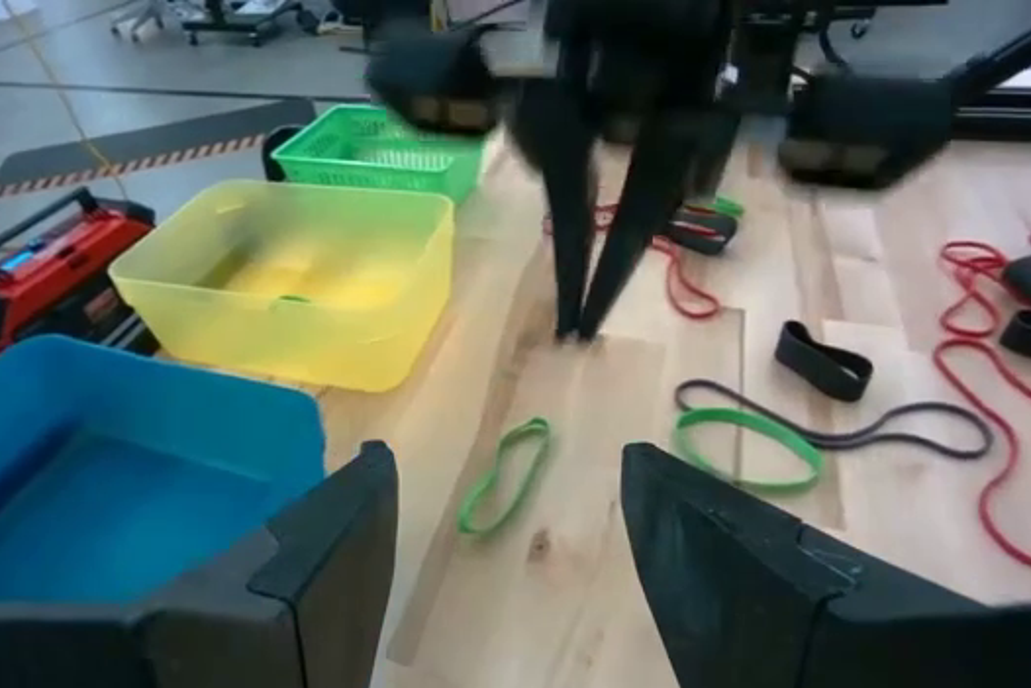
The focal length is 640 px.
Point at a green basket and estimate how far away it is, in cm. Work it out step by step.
Location: (363, 144)
Opposite edges: (293, 139), (479, 163)
Span in pixels = √((479 - 293)² + (163 - 139)²) = 188 px
Real span ≈ 15.6 cm
Distance from the camera = focal length × real span / span in pixels = 640 × 15.6 / 188 = 53.1 cm
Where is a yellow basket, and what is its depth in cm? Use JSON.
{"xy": [285, 283], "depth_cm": 46.1}
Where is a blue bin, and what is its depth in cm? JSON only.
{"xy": [102, 459], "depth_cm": 34.4}
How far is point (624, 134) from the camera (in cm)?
22.3
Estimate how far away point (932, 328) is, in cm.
36.7
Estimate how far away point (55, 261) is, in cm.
143.4
